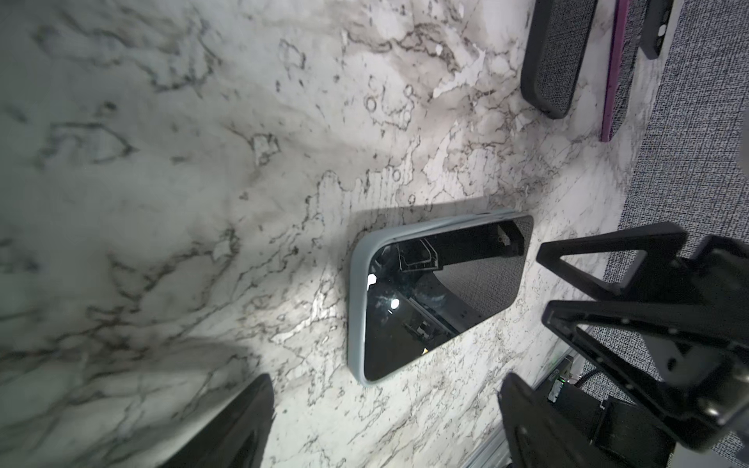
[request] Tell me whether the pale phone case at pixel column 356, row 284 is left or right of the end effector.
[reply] Looks like left.
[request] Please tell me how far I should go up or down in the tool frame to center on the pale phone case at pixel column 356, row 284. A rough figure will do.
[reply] It's 2 cm up in the gripper's frame.
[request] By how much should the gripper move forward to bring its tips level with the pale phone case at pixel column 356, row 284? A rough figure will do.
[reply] Roughly 3 cm.
